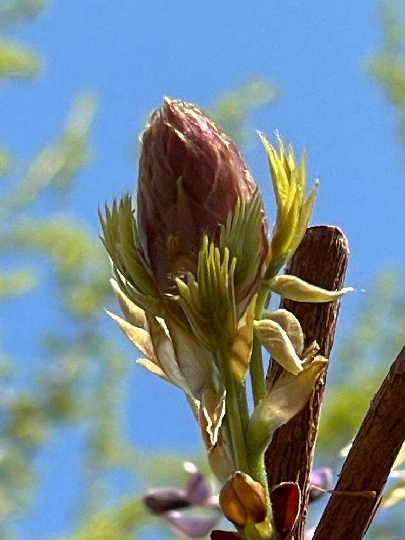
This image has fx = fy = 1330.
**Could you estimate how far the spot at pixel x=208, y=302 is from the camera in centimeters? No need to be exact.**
~16 cm

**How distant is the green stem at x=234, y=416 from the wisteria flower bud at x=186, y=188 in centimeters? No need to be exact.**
~3 cm

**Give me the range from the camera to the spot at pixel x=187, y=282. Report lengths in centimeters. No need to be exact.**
~16 cm

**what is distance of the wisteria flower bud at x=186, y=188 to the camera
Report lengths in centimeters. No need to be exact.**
~17 cm

